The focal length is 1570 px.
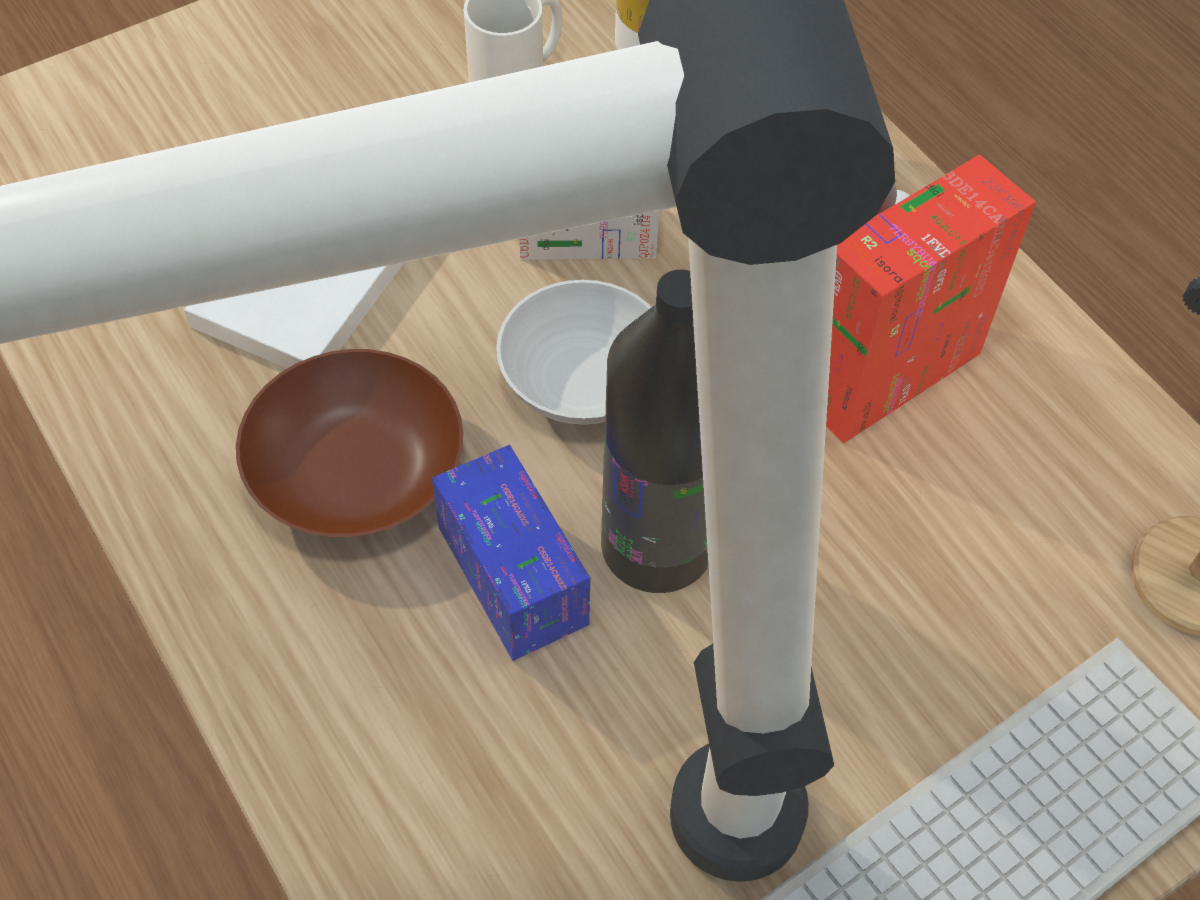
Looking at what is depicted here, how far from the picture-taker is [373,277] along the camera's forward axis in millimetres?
1326

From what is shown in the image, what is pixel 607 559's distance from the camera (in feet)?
3.926

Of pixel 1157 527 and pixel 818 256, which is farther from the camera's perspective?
pixel 1157 527

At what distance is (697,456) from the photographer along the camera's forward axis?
103.9 cm

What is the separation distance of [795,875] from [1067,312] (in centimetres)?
56.7

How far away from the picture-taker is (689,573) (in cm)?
117.9

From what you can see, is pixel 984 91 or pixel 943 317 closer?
pixel 943 317

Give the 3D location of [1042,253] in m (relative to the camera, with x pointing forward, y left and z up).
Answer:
(2.570, -0.726, 0.322)

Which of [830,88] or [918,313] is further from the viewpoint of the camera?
[918,313]

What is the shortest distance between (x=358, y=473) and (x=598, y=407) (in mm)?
201

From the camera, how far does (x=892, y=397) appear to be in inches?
49.76

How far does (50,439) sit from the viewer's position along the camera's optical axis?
1.259m

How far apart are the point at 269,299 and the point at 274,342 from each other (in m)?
0.046

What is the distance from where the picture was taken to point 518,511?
114.2 cm

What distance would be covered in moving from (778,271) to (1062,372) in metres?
0.830

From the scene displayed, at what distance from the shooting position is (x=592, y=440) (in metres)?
1.267

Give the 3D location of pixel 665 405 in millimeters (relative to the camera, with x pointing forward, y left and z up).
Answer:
(993, -42, 28)

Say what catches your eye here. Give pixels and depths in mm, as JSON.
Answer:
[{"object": "box", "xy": [920, 291], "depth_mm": 1147}]
